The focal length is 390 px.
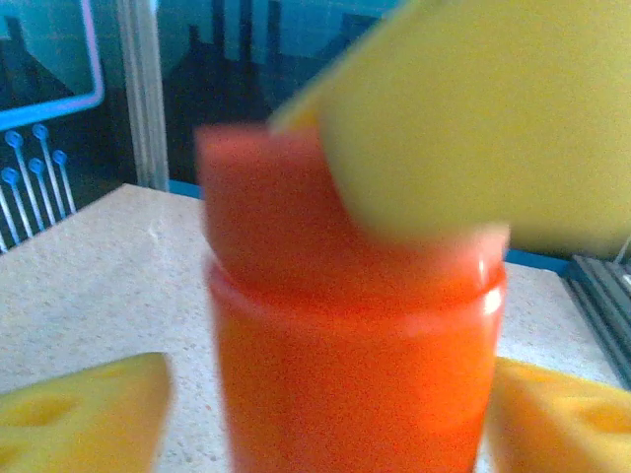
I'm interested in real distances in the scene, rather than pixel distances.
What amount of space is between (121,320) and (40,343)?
69 millimetres

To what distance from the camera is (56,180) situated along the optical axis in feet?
1.688

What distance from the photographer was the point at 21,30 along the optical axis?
428 millimetres

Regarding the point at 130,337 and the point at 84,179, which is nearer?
the point at 130,337

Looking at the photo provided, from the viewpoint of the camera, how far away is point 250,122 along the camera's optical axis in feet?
2.050

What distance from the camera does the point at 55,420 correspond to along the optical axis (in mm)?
61

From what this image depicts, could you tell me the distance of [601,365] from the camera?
40.7 centimetres

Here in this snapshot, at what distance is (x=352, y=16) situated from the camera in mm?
521

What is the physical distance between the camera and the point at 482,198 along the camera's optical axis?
35 millimetres

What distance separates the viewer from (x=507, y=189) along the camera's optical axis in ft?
0.111

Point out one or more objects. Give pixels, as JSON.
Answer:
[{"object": "orange bottle", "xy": [345, 325]}]

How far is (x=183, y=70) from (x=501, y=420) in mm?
656

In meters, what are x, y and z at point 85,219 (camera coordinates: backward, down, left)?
(-0.545, -0.024, 0.330)

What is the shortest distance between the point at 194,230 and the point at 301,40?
31.3 cm

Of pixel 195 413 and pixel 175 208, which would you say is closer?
pixel 195 413

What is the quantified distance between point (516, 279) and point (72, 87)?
0.659 m

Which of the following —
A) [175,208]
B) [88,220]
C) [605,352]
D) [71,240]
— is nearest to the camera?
[605,352]

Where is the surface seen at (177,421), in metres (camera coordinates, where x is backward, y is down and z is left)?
(-0.302, 0.147, 0.109)
